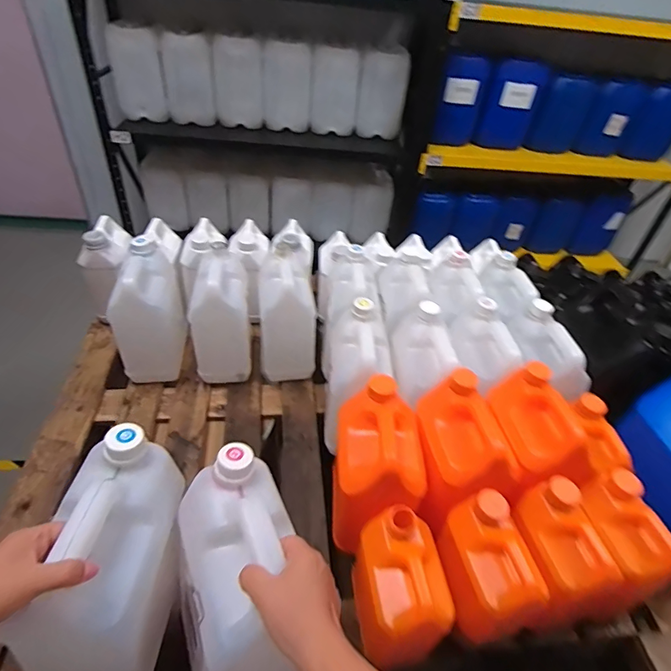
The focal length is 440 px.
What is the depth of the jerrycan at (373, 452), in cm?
73.2
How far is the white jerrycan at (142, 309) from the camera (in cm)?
103.6
